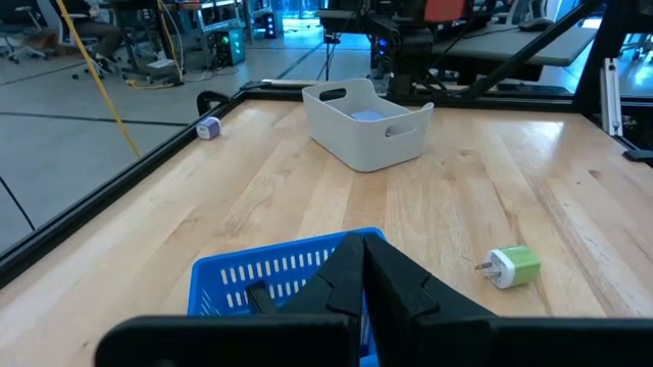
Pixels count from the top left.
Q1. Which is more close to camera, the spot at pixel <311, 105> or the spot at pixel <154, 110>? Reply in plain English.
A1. Between the spot at pixel <311, 105> and the spot at pixel <154, 110>, the one more in the foreground is the spot at pixel <311, 105>.

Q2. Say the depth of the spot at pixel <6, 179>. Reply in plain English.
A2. The distance from the camera to the spot at pixel <6, 179> is 7.0 ft.

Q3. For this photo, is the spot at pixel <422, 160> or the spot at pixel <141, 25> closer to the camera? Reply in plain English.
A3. Weighing the spot at pixel <422, 160> against the spot at pixel <141, 25> for camera distance, the nearer is the spot at pixel <422, 160>.

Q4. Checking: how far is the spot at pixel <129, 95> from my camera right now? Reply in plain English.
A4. The distance between the lens and the spot at pixel <129, 95> is 12.1 ft.

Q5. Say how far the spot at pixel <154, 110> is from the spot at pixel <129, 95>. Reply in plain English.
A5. The straight-line distance between the spot at pixel <154, 110> and the spot at pixel <129, 95> is 2.4 ft.

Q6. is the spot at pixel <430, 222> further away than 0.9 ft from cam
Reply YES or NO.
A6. YES

